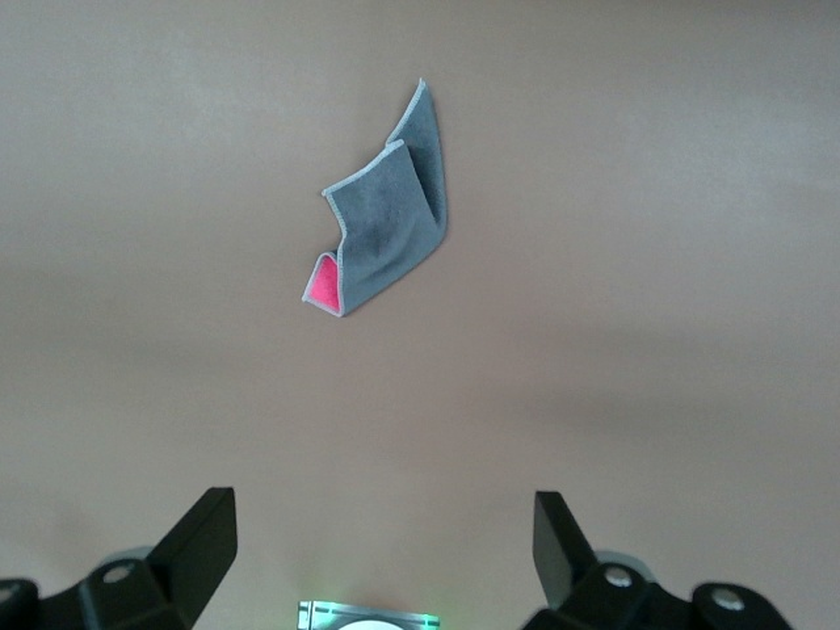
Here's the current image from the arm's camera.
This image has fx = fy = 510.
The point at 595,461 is 0 mm above the table.
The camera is 577 mm above the table.
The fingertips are 433 mm off the table.
